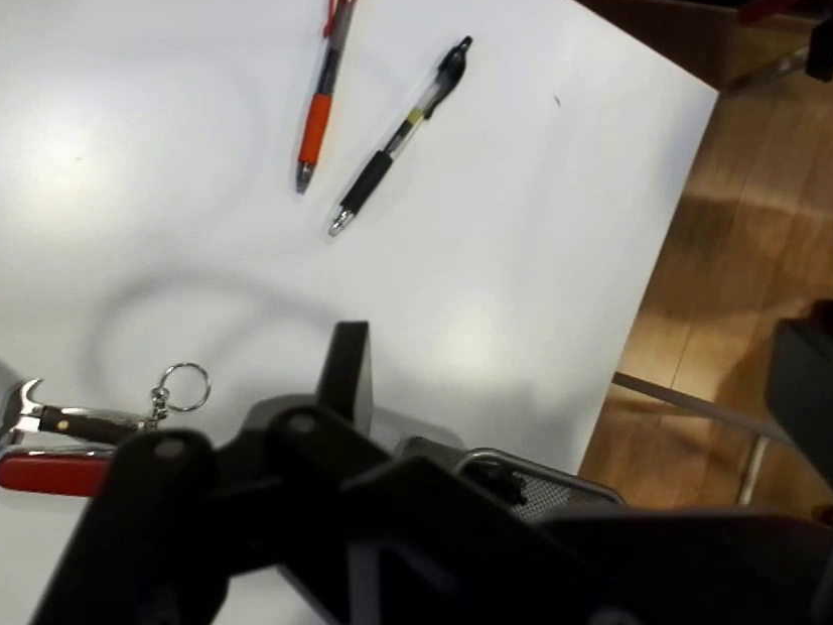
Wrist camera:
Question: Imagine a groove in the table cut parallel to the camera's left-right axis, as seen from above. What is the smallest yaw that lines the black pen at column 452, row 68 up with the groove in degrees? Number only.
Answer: 54

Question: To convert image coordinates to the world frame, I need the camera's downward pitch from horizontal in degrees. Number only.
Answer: 73

